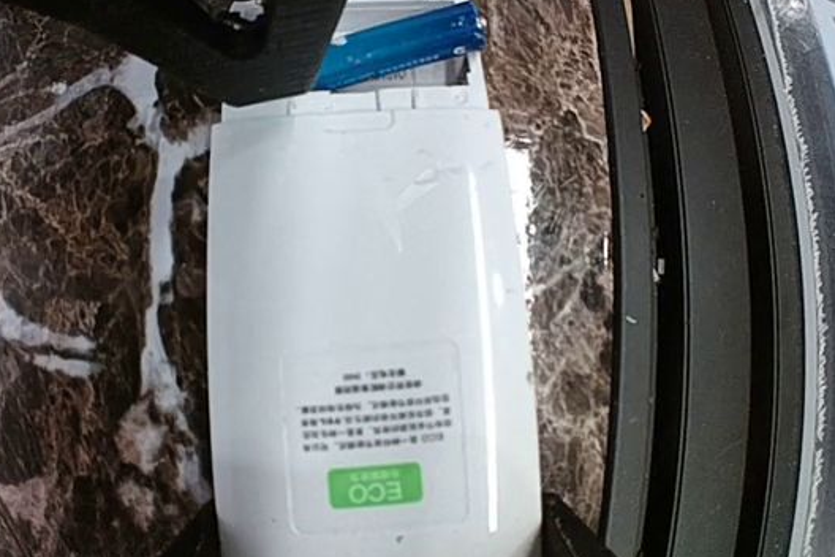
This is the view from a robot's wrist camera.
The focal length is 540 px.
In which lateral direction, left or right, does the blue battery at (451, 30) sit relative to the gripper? right
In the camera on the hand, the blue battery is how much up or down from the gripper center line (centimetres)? 8.3 centimetres up
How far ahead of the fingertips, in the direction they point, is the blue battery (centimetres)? approx. 4.3 centimetres
